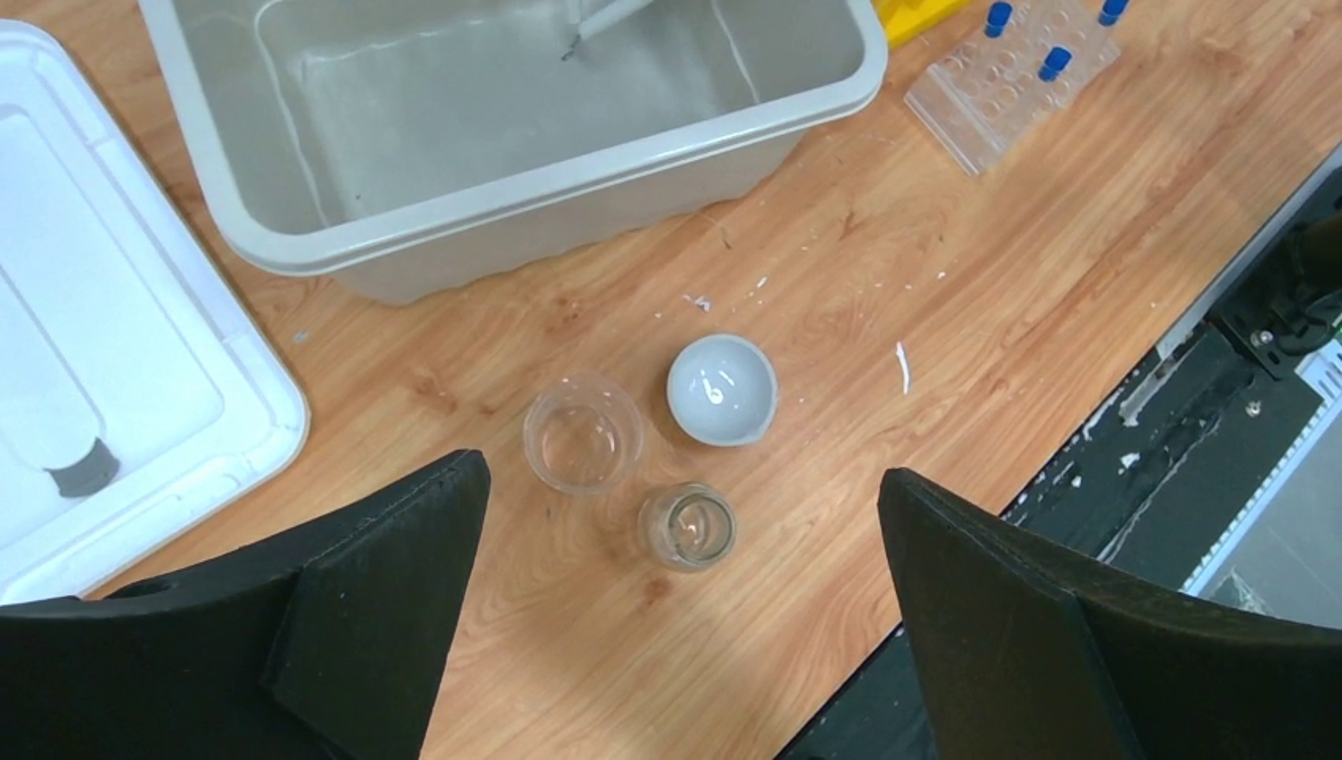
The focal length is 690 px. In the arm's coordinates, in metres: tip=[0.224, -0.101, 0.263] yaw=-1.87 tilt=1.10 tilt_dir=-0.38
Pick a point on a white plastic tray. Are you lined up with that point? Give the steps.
White plastic tray: pixel (159, 364)
Where the gripper would land, going straight down: (620, 512)
Error right in the image ≈ -0.252 m
Error up in the image ≈ 0.071 m
Image right, in the arm's axes = (cos(yaw), sin(yaw)) = (cos(-1.87), sin(-1.87)) = (-0.295, -0.956)
Image up, in the arm's axes = (-sin(yaw), cos(yaw)) = (0.956, -0.295)
Move = error right × image right + error up × image up = -0.252 × (-0.295, -0.956) + 0.071 × (0.956, -0.295) = (0.142, 0.220) m
Goal = tip + move = (0.224, -0.101) + (0.142, 0.220) = (0.366, 0.119) m
Length of the move = √(0.142² + 0.220²) = 0.262 m
Lined up (within 0.02 m)? 0.262 ≥ 0.02, so no
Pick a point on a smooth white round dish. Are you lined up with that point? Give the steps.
Smooth white round dish: pixel (722, 390)
Where the gripper would land, going straight down: (620, 512)
Error right in the image ≈ 0.056 m
Error up in the image ≈ 0.071 m
Image right, in the arm's axes = (cos(yaw), sin(yaw)) = (cos(-1.87), sin(-1.87)) = (-0.295, -0.956)
Image up, in the arm's axes = (-sin(yaw), cos(yaw)) = (0.956, -0.295)
Move = error right × image right + error up × image up = 0.056 × (-0.295, -0.956) + 0.071 × (0.956, -0.295) = (0.051, -0.074) m
Goal = tip + move = (0.224, -0.101) + (0.051, -0.074) = (0.275, -0.175) m
Length of the move = √(0.051² + (-0.074)²) = 0.090 m
Lined up (within 0.02 m)? 0.090 ≥ 0.02, so no
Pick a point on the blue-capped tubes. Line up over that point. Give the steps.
Blue-capped tubes: pixel (1056, 64)
Where the gripper would land, going straight down: (620, 512)
Error right in the image ≈ 0.248 m
Error up in the image ≈ 0.268 m
Image right, in the arm's axes = (cos(yaw), sin(yaw)) = (cos(-1.87), sin(-1.87)) = (-0.295, -0.956)
Image up, in the arm's axes = (-sin(yaw), cos(yaw)) = (0.956, -0.295)
Move = error right × image right + error up × image up = 0.248 × (-0.295, -0.956) + 0.268 × (0.956, -0.295) = (0.183, -0.316) m
Goal = tip + move = (0.224, -0.101) + (0.183, -0.316) = (0.407, -0.417) m
Length of the move = √(0.183² + (-0.316)²) = 0.365 m
Lined up to begin with (within 0.02 m)? 0.365 ≥ 0.02, so no
